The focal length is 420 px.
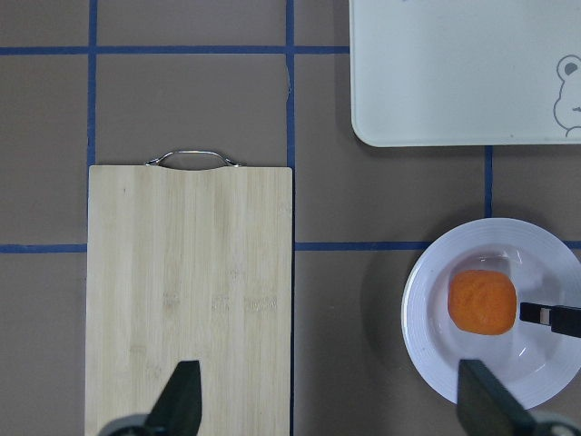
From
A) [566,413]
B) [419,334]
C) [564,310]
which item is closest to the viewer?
[564,310]

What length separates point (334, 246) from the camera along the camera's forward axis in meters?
0.508

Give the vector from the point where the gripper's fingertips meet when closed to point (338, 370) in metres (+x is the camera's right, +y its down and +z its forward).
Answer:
(0.041, 0.126, 0.347)

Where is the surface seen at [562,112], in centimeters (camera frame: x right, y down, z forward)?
(32.6, -12.8, 50.8)

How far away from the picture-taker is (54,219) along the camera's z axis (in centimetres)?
50.4

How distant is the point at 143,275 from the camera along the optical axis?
0.498m

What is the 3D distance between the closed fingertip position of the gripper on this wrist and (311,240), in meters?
0.349

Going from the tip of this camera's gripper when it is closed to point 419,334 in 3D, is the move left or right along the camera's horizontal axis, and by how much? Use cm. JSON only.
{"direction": "right", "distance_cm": 13.2}

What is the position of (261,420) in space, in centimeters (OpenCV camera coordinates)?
(-3.9, 24.0, 49.7)

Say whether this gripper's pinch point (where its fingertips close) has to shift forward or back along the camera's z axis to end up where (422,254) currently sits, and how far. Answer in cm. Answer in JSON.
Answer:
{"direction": "forward", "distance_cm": 31.6}

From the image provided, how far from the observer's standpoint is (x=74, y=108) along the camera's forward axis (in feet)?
1.657

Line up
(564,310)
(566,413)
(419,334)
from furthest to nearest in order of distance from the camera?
(566,413), (419,334), (564,310)

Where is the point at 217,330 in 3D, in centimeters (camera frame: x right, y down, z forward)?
(-9.1, 13.3, 49.7)

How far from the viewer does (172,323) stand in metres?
0.497

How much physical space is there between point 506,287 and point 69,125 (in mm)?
533

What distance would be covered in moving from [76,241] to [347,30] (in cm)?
41.3

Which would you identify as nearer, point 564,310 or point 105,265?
point 564,310

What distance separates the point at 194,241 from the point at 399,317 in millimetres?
264

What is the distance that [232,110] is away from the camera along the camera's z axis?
1.663ft

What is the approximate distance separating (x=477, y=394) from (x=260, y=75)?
1.478 ft

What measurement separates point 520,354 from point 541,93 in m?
0.316

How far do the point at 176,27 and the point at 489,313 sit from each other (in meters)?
0.485

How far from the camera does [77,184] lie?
50.4 centimetres

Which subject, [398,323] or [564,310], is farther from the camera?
[398,323]

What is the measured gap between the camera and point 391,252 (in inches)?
20.07

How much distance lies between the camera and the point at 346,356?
1.666 feet
